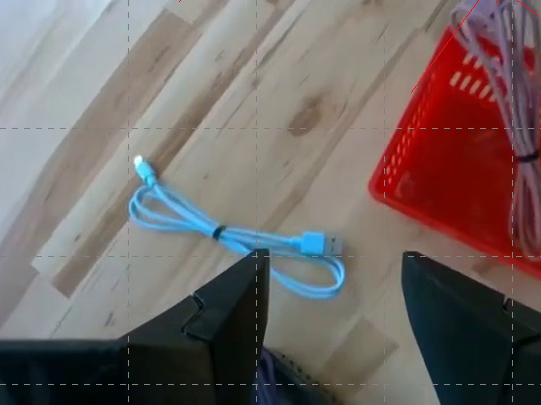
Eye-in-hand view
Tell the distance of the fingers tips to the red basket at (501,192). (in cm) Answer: ~19.4 cm
